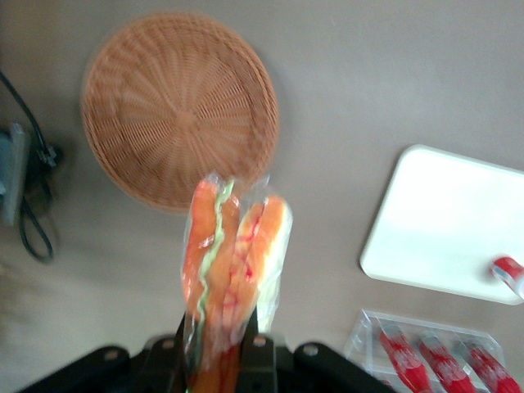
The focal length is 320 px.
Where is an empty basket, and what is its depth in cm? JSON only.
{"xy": [178, 107], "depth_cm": 50.9}
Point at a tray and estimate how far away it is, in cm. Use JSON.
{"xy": [446, 225], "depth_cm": 61.0}
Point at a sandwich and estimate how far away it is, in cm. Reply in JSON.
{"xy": [233, 271], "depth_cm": 14.8}
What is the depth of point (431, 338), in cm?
68.1
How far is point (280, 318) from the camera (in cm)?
66.6
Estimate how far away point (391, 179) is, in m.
0.58
